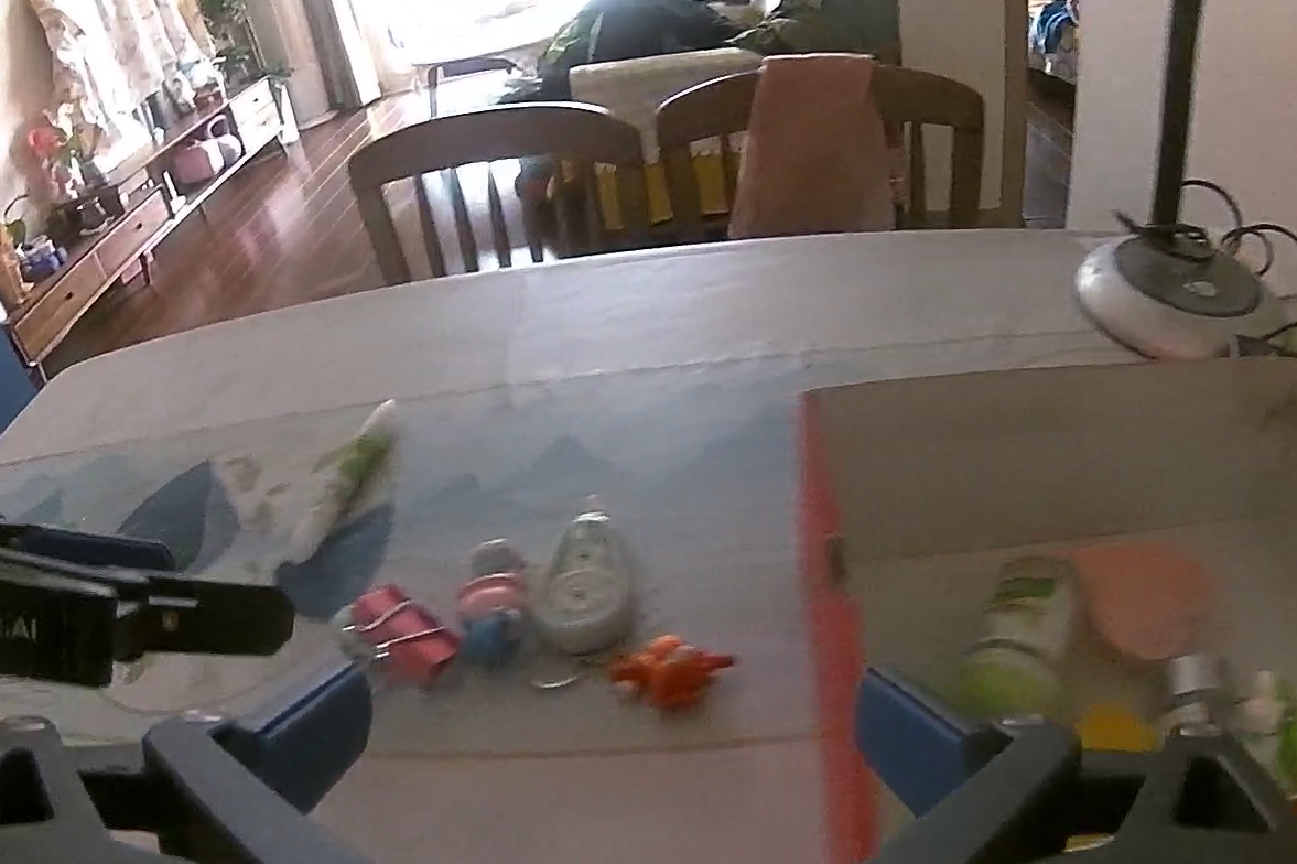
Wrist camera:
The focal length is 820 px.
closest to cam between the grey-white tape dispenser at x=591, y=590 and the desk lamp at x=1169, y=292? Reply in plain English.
Out of the grey-white tape dispenser at x=591, y=590 and the desk lamp at x=1169, y=292, closest to the camera is the grey-white tape dispenser.

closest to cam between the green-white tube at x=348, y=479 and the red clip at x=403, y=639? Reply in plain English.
Out of the green-white tube at x=348, y=479 and the red clip at x=403, y=639, closest to the camera is the red clip.

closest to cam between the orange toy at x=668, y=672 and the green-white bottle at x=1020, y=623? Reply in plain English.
Out of the orange toy at x=668, y=672 and the green-white bottle at x=1020, y=623, closest to the camera is the green-white bottle.

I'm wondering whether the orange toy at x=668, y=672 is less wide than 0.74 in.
No

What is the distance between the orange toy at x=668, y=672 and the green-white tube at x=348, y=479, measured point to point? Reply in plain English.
Going straight from the orange toy at x=668, y=672 to the green-white tube at x=348, y=479 covers 256 mm.

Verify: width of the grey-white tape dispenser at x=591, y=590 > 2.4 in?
No

